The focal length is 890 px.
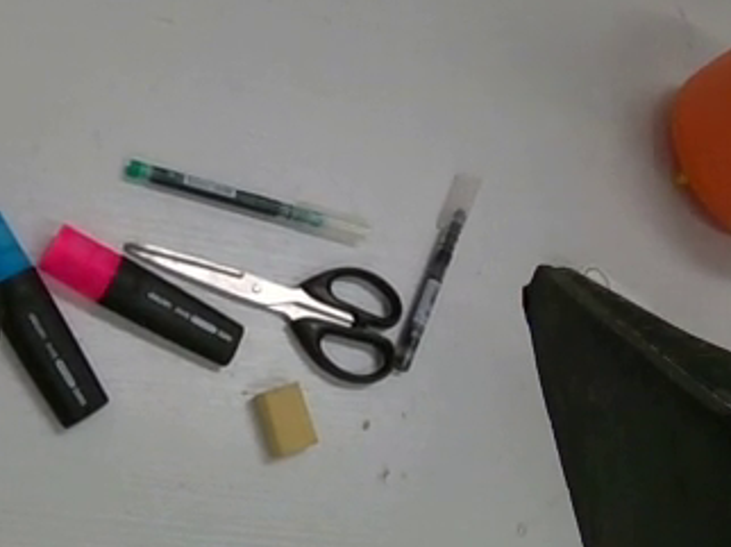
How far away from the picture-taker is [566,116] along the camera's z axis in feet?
2.079

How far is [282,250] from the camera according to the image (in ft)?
1.596

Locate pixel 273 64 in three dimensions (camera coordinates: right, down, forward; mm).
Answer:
(-55, -125, 521)

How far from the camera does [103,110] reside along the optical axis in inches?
17.97

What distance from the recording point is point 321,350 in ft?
1.557

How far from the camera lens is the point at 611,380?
118mm

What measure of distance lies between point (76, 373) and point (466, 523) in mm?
225

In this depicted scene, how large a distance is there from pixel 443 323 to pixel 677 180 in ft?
0.837

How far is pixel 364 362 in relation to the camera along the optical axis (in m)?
0.491

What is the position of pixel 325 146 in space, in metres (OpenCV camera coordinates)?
(-0.024, -0.075, 0.521)

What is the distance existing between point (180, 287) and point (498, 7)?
331mm

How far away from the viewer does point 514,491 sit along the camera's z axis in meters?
0.516

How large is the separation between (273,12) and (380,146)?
0.105 metres

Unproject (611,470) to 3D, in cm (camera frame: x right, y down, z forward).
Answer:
(3.1, 2.5, 12.0)

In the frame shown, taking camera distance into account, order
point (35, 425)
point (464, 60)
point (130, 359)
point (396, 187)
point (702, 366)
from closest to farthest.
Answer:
point (702, 366) → point (35, 425) → point (130, 359) → point (396, 187) → point (464, 60)

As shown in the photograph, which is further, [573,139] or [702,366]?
[573,139]

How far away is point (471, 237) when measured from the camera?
21.88 inches

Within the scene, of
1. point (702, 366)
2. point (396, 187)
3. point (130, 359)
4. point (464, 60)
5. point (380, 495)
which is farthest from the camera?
point (464, 60)

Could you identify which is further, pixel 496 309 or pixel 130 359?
pixel 496 309

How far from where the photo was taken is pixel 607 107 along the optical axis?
2.161 feet

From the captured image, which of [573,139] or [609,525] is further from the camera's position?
[573,139]

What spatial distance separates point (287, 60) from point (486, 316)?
19.5 cm

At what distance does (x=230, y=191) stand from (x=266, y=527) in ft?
0.562
